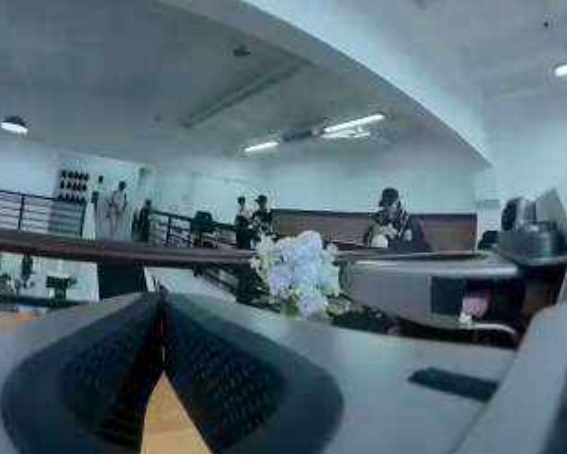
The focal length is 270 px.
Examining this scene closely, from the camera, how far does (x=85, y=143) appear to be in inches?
190.53

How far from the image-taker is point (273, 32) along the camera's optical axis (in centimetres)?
130.1

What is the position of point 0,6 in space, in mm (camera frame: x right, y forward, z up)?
(-3055, 1340, 2532)

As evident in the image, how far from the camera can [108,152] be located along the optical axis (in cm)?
521.5

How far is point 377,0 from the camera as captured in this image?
6.479 feet

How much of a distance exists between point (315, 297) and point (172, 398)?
0.356m

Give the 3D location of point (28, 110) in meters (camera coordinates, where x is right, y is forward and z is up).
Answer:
(-5.256, 3.750, 2.329)

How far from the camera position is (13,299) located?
617mm

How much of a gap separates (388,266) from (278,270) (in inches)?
13.41

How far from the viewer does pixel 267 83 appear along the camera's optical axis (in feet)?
14.021

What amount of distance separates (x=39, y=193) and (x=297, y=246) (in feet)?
22.171

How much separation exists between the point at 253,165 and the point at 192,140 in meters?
1.765

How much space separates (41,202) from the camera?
4.594 m

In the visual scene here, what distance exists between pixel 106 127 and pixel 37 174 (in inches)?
81.19

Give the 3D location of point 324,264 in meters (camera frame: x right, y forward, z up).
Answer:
(0.071, 0.515, -0.064)

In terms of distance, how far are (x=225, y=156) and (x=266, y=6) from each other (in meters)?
5.814

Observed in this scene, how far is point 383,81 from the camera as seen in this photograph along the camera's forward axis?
1918 millimetres

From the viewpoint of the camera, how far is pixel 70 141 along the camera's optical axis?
4.608 metres
